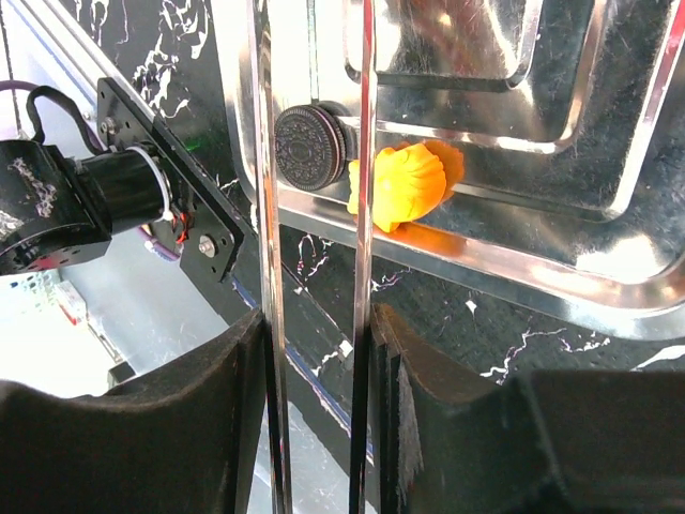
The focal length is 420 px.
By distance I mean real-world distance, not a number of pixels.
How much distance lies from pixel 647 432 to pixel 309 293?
270 mm

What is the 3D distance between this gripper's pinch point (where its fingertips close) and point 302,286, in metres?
0.153

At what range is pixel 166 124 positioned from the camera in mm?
332

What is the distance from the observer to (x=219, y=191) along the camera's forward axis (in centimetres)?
32.2

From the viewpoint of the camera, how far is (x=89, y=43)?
0.362 metres

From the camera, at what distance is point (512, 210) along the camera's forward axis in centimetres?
18.2

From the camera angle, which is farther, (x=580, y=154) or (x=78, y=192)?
(x=78, y=192)

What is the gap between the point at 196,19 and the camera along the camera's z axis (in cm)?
26.2

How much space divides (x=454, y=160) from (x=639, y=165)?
0.070 m

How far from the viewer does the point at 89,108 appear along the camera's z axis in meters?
0.405

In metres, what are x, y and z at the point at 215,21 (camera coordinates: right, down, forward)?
(-0.072, -0.135, 0.236)

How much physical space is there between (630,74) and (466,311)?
0.123 metres

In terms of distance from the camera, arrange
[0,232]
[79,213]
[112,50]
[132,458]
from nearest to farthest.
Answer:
[132,458] < [0,232] < [79,213] < [112,50]

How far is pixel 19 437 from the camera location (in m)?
0.033

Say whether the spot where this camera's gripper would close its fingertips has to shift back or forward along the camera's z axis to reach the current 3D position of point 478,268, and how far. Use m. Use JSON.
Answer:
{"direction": "forward", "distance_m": 0.044}

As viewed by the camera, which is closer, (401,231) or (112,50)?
(401,231)

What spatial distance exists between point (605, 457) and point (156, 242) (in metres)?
0.459

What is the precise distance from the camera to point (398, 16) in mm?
179

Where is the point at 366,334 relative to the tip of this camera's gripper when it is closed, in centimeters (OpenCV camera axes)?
(1.5, 0.6, -2.0)

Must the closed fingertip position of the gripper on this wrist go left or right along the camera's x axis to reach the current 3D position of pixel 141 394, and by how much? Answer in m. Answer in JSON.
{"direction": "left", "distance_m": 0.023}

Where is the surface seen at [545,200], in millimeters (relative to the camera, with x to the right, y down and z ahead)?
(83, -25, 171)

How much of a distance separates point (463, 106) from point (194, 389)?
0.157 m

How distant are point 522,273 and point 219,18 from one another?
210 mm

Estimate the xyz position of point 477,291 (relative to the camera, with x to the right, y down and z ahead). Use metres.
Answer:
(0.067, 0.015, 0.210)

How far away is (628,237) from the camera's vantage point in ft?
0.517

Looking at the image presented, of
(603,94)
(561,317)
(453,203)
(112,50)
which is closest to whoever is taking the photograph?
(603,94)

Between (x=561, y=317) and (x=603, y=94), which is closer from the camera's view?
(x=603, y=94)
